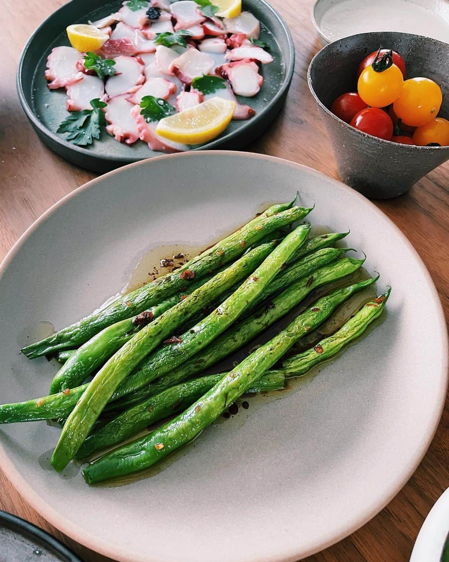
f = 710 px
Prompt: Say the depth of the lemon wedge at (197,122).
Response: Roughly 44.4 cm from the viewpoint.

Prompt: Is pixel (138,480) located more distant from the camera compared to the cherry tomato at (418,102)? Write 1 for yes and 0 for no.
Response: 0

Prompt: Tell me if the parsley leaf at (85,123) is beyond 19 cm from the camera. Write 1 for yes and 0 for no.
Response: 1

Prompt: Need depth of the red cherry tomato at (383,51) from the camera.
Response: Depth: 40.7 cm.

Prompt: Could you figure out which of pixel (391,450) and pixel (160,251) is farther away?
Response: Pixel (160,251) sits farther back.

